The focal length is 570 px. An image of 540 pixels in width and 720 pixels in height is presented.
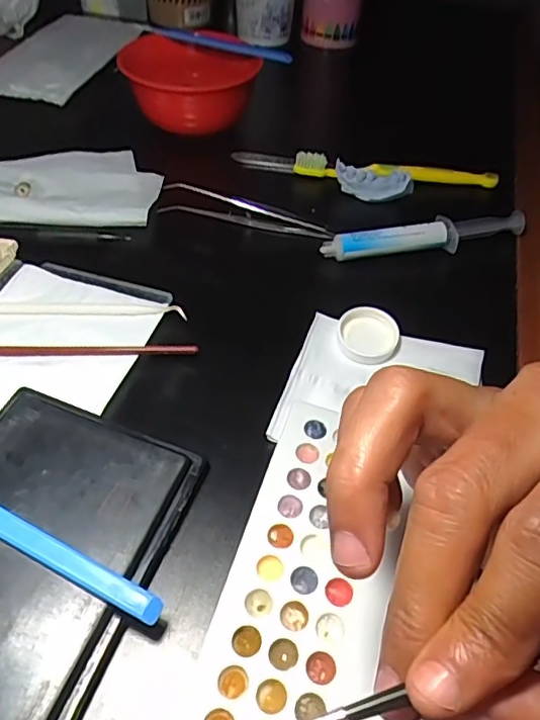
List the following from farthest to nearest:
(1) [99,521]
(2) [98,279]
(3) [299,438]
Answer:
(2) [98,279] → (3) [299,438] → (1) [99,521]

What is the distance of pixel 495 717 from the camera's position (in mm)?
124

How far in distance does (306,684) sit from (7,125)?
514mm

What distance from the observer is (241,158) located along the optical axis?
44.6cm

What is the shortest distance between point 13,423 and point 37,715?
0.115m

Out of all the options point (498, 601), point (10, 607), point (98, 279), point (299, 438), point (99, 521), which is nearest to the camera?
point (498, 601)

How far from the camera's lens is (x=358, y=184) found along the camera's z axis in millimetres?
411

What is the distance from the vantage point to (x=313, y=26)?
610 millimetres

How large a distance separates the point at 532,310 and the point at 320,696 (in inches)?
9.80

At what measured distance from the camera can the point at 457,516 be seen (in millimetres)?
136

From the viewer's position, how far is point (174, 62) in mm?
481

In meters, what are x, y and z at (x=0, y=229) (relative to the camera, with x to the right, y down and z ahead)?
(-0.168, -0.082, 0.358)

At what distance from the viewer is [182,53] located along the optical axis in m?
0.483

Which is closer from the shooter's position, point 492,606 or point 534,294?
point 492,606

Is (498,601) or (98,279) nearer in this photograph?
(498,601)

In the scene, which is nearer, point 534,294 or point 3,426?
point 3,426

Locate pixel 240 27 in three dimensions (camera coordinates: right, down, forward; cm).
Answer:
(-3.2, -36.2, 62.5)

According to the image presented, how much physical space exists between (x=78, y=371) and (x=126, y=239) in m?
0.114

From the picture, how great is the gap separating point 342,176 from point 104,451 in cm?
27.0

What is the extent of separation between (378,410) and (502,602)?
0.168 feet

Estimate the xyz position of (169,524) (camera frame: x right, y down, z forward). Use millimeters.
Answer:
(-41, 67, 236)

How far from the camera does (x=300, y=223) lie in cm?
38.1

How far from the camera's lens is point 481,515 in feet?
0.446
